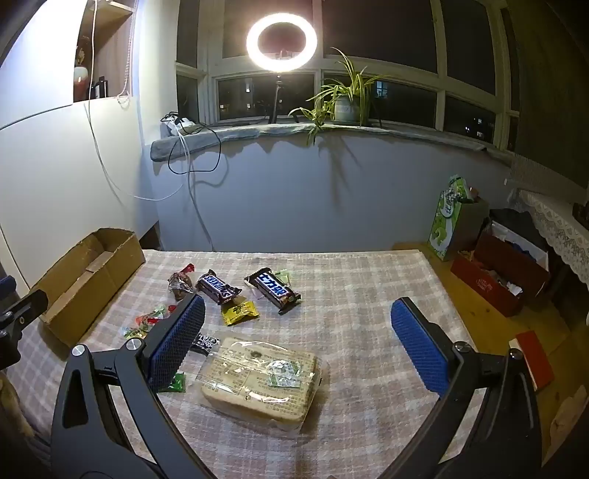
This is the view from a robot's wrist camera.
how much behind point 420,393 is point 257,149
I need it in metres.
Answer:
About 0.523 m
